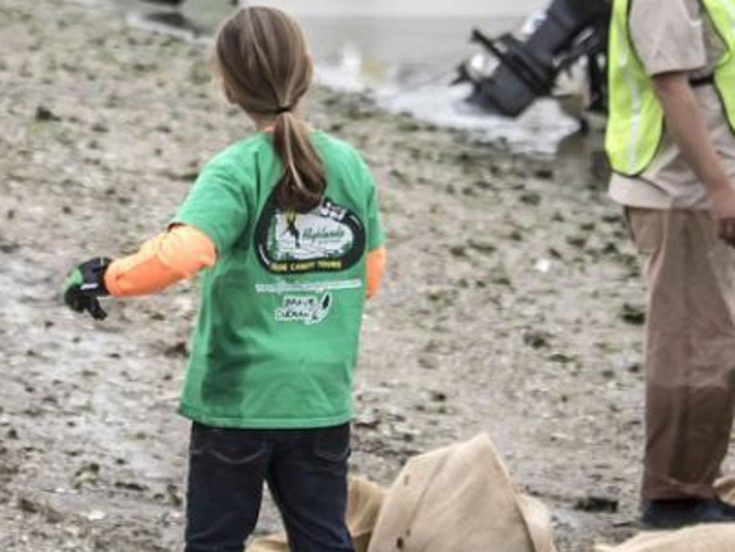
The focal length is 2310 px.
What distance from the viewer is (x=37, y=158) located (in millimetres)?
12423

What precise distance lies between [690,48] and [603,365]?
3161 mm

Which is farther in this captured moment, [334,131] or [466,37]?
[466,37]

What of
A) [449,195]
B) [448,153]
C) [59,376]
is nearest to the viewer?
[59,376]

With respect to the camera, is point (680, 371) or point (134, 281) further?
point (680, 371)

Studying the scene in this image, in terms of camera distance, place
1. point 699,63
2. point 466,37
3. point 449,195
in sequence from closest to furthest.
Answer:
point 699,63
point 449,195
point 466,37

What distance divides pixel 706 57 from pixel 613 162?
45 cm

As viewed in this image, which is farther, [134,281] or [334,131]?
[334,131]

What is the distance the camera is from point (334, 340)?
4593 millimetres

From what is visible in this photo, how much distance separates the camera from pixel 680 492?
22.6ft

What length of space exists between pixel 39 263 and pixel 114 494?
3.26m

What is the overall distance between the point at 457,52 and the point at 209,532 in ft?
61.2

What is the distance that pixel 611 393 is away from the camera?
9.02 meters

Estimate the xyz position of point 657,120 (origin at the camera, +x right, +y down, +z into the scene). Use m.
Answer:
(0.83, -0.45, 6.68)

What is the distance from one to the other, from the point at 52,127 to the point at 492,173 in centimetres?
342

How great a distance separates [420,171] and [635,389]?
19.2ft

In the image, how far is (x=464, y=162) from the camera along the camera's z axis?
16.1 meters

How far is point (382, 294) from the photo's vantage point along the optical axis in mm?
10180

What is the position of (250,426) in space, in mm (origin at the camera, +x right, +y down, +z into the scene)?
(-230, 295, 4542)

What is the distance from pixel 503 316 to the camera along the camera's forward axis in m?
10.3

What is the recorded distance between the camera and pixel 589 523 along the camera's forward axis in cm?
710

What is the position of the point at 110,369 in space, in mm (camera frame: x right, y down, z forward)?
(-938, 342, 8427)

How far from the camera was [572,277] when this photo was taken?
11.6 meters
